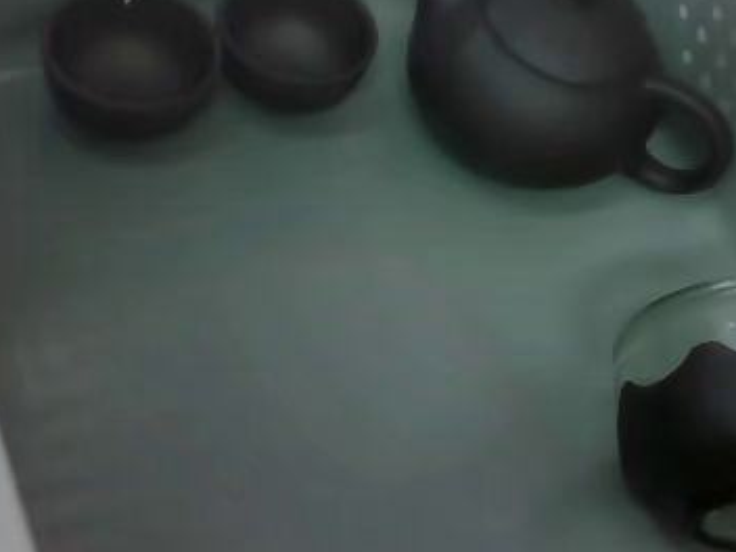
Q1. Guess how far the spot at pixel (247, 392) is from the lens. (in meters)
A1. 0.346 m

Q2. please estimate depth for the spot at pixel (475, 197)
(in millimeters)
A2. 397 mm

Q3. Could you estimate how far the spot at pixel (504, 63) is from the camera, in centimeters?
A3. 36.5 cm

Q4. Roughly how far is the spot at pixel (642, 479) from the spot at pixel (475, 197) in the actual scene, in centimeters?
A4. 11.0 cm

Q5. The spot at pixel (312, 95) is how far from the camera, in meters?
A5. 0.382 m

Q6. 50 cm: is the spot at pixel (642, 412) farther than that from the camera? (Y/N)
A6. N

